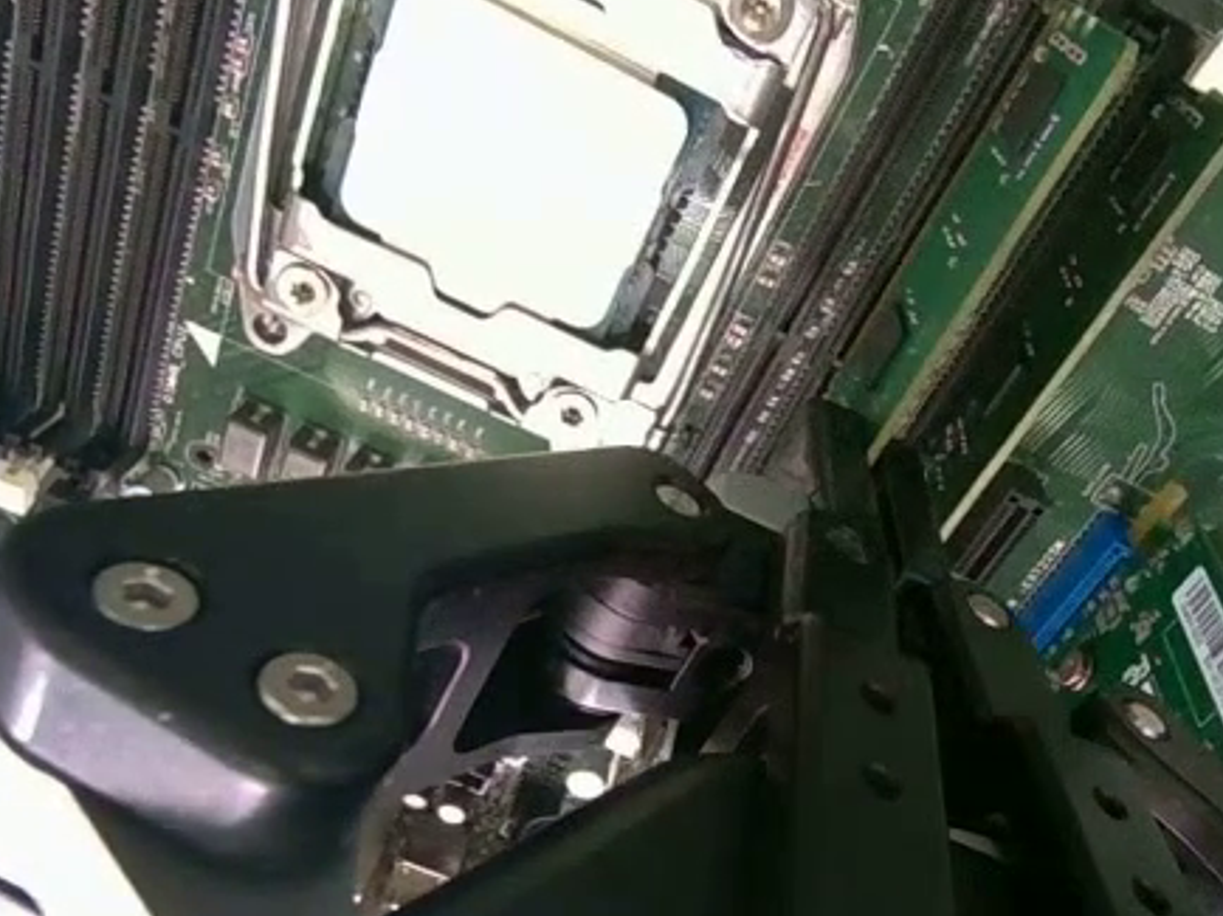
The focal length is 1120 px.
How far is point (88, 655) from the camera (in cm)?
6.8
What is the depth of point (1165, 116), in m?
0.146
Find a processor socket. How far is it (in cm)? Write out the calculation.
Pixel: (531, 139)
Endpoints: (266, 104), (796, 181)
Size in the image = sqrt((796 - 266)**2 + (181 - 104)**2) = 536 px
True size ~ 7.9 cm
Distance = focal length * true size / size in the image = 1120 * 7.9 / 536 = 16.5 cm
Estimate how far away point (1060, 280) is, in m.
0.157
